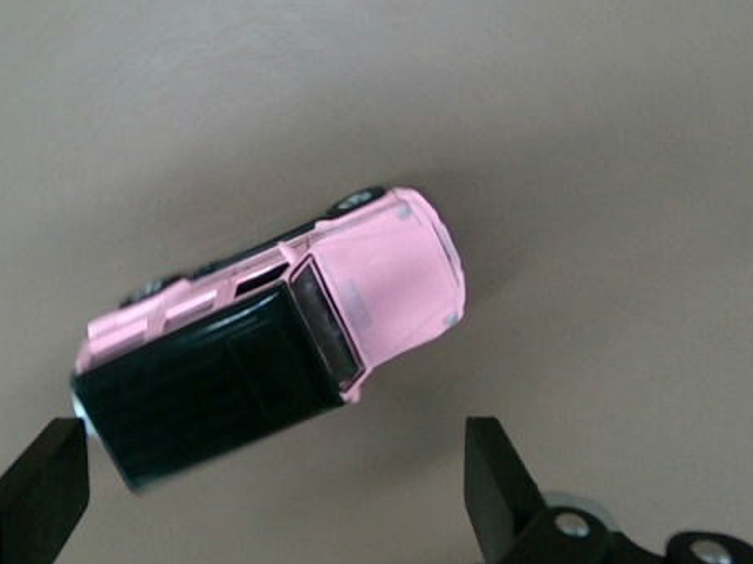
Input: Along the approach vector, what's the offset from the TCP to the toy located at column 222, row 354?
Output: approx. 0.018 m
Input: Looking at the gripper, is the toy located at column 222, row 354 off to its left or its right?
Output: left
